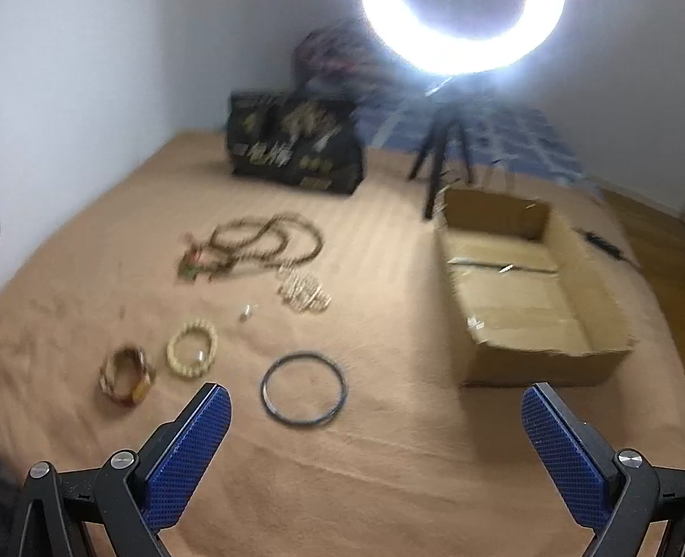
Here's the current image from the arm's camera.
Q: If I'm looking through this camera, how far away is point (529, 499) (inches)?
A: 7.8
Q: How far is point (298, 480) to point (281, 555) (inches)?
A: 2.4
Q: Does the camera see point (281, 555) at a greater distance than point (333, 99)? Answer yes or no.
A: No
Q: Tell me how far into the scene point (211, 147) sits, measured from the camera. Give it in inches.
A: 26.7
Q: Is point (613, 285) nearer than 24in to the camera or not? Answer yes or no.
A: Yes
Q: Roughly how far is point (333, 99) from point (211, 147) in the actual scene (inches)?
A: 14.0
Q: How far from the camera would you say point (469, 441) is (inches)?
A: 9.5
